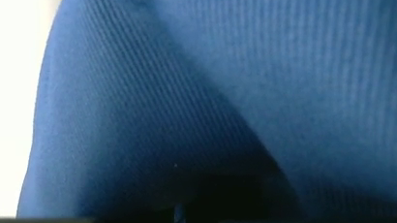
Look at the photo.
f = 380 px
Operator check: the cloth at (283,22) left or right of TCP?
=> right
